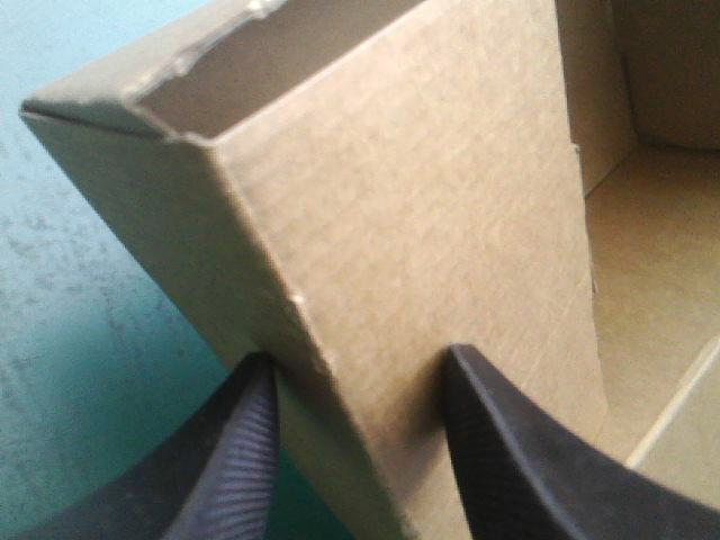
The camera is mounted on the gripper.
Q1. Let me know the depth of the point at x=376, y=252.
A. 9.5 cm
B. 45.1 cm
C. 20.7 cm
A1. A

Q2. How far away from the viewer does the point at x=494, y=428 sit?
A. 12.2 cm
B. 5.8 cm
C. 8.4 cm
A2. C

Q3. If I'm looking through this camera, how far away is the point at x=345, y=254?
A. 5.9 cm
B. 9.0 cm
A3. B

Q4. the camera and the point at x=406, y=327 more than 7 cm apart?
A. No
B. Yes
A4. B

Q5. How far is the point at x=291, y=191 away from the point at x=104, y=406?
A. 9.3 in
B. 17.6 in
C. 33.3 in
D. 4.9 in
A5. A

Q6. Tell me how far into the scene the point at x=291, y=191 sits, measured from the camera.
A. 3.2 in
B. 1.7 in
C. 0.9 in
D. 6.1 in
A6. A

